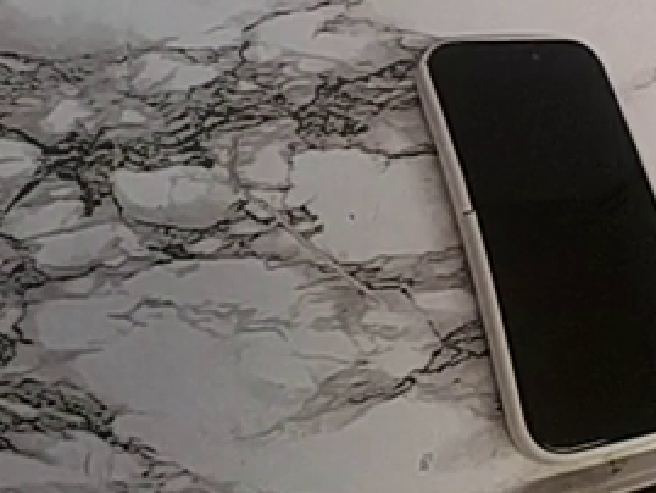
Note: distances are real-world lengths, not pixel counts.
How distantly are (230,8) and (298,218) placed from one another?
9.0 centimetres

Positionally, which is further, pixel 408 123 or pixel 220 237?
pixel 408 123

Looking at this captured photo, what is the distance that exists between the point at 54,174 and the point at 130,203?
0.028 meters

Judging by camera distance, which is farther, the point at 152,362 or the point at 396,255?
the point at 396,255

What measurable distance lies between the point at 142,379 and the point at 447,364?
9.3 centimetres

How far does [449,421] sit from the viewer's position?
24.6 cm

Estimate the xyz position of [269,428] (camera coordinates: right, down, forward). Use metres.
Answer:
(-0.017, 0.053, 0.237)

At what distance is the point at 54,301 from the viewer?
0.242m

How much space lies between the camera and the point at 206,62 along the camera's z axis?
0.286 meters

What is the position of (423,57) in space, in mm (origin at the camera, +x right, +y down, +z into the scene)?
(34, -66, 284)

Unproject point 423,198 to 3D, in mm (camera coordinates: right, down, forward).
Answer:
(32, -16, 275)

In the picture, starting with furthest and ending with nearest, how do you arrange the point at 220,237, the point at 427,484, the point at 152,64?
the point at 152,64 > the point at 220,237 > the point at 427,484

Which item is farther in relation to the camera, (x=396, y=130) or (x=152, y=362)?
(x=396, y=130)

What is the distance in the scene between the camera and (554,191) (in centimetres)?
27.0

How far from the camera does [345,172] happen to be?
275 mm

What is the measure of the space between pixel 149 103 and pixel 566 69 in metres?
0.151

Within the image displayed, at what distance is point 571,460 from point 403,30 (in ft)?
0.548

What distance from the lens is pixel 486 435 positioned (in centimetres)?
24.5

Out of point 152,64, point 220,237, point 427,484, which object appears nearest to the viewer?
point 427,484

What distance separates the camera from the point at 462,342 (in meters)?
0.256

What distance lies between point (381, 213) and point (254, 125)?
0.053 metres

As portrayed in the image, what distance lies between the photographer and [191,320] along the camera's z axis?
9.70 inches

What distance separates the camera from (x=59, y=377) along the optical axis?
0.765ft
